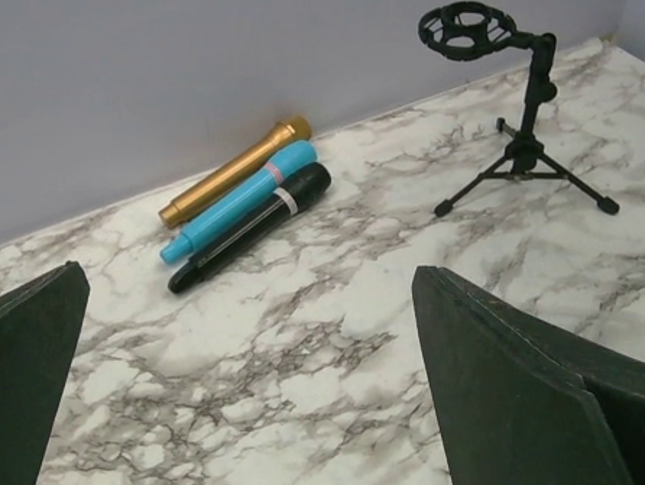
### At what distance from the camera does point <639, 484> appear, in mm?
65

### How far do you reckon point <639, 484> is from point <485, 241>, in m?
0.61

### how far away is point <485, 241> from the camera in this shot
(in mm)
653

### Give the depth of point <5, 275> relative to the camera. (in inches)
26

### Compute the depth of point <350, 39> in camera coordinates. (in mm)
721

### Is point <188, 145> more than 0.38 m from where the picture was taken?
Yes

